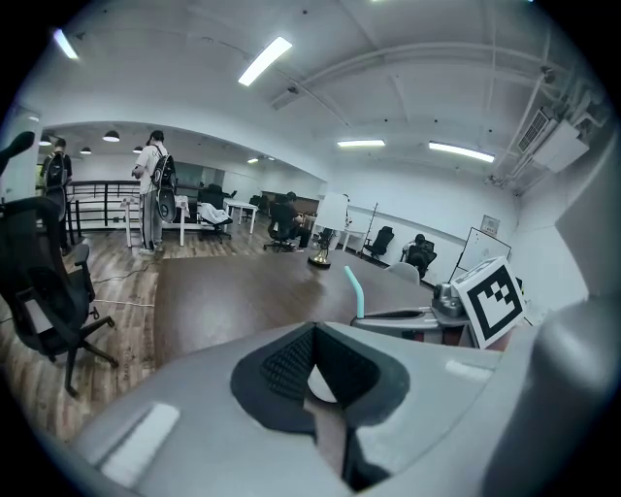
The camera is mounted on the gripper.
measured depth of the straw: 0.2 metres
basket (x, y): not in view
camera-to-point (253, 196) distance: 5.2 metres
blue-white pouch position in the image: no blue-white pouch in this image
